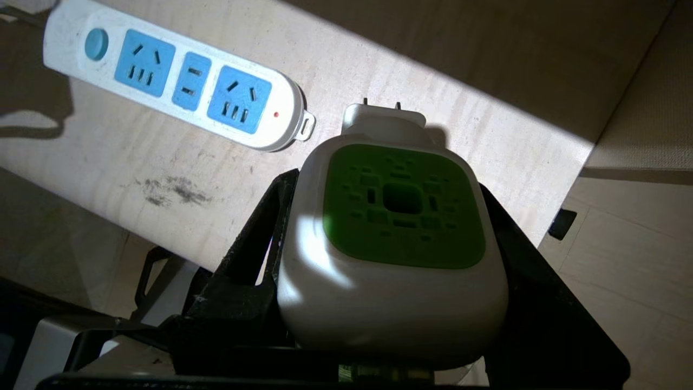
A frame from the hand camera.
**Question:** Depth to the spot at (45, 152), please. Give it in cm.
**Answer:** Maybe 27.0 centimetres.

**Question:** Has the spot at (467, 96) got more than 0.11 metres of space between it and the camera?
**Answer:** Yes

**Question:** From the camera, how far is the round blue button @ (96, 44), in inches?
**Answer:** The camera is 8.7 inches from the round blue button @ (96, 44).

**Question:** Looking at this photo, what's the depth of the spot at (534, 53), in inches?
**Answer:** 8.9 inches.

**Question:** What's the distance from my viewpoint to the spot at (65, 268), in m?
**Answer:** Approximately 1.110 metres.

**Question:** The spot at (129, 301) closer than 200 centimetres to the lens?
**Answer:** Yes

